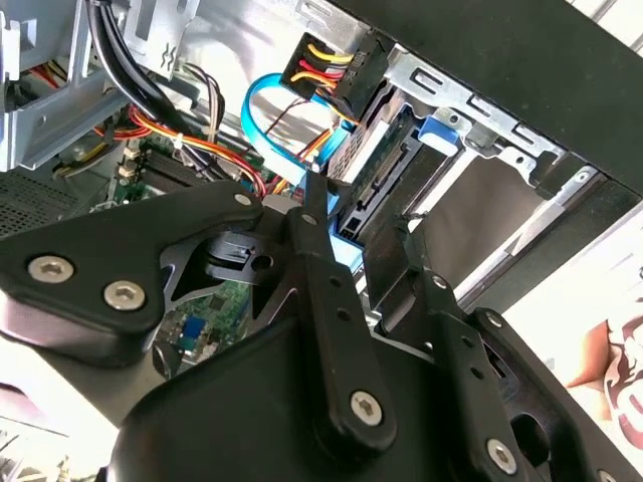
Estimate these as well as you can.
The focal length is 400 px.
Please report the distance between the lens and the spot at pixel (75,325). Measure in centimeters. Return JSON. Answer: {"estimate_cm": 6.1}
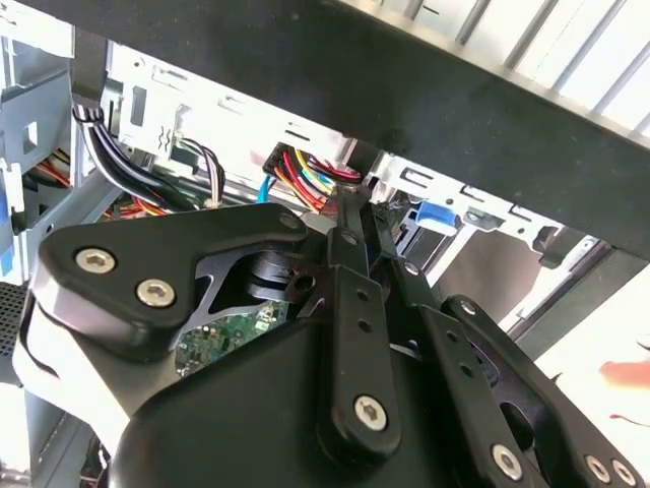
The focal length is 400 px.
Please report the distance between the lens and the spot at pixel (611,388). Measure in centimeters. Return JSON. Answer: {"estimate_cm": 50.9}
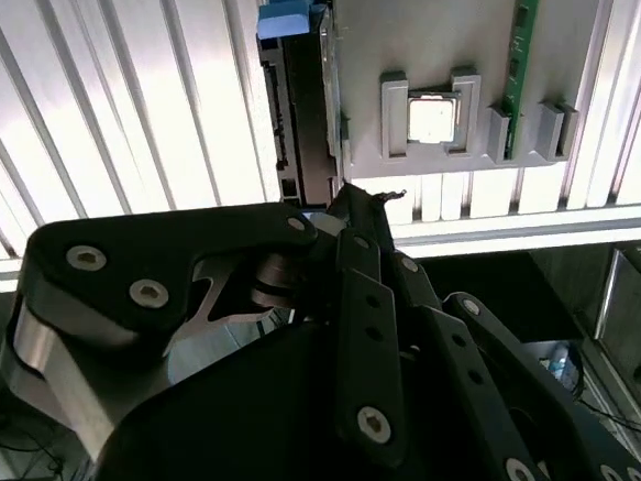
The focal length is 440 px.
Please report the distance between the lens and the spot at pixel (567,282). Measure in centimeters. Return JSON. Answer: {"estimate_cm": 140.2}
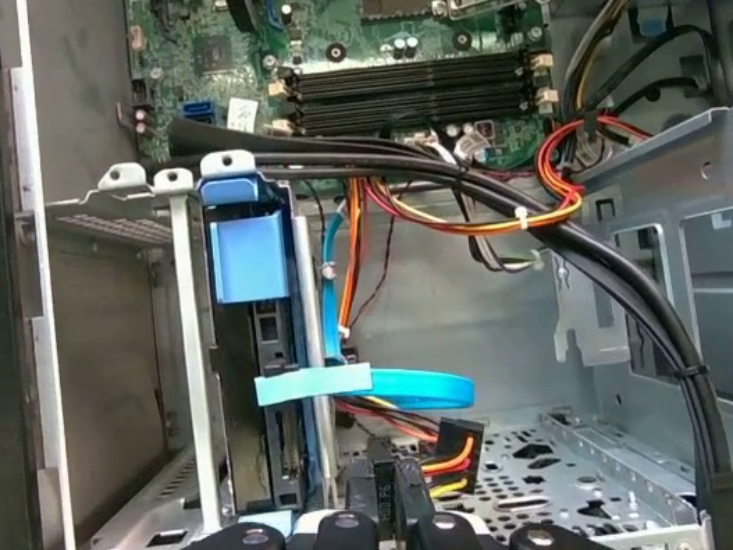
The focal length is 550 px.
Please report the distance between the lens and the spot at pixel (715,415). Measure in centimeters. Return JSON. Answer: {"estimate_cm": 19.3}
